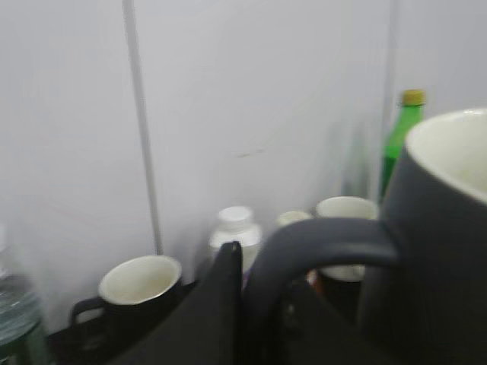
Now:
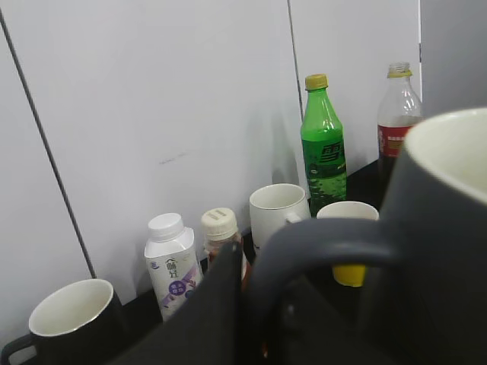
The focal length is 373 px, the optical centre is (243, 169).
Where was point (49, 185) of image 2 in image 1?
[136, 162]
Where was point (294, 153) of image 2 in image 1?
[368, 168]
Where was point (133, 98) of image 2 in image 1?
[223, 90]
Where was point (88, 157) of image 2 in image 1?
[174, 141]
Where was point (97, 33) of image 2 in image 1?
[201, 24]
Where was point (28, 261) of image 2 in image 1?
[106, 229]
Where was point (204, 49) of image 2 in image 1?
[297, 51]
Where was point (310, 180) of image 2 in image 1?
[382, 198]
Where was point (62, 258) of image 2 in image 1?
[136, 231]
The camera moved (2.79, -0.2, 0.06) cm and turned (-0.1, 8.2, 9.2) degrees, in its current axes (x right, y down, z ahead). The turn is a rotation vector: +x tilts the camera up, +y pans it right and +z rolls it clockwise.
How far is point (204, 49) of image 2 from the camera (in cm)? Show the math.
Match in image 1: (297, 51)
Lens distortion: small
Without the rotation = (297, 51) rotated by (0.1, -8.2, -9.2) degrees = (224, 48)
Shift in x = 224 - 204 = 20 px
Pixels from centre = 224 - 243 = -19 px
Depth = (focal length · move right - pixels from centre · move ahead) / shift = (373 · 2.79 - (-19) · 0.06) / 20 = (1040.67 - (-1.14)) / 20 = 1041.81 / 20 = 52.1 cm
